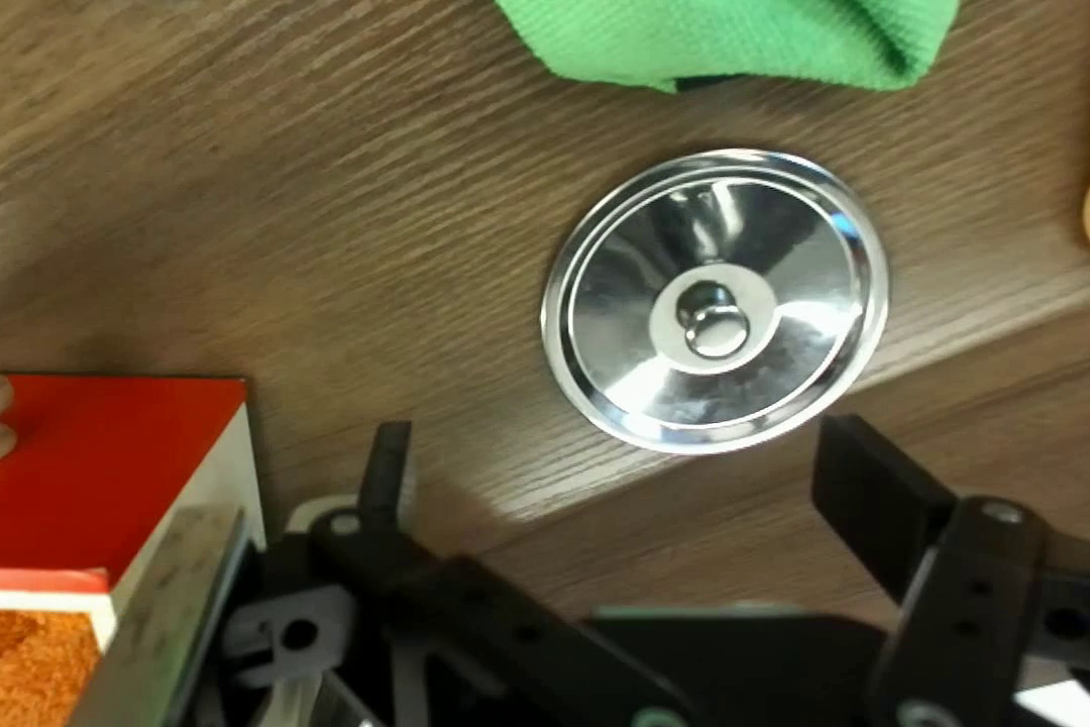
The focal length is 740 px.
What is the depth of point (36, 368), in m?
0.24
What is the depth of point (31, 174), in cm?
21.2
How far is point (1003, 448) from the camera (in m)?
0.24
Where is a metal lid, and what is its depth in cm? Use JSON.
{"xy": [715, 304], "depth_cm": 21.3}
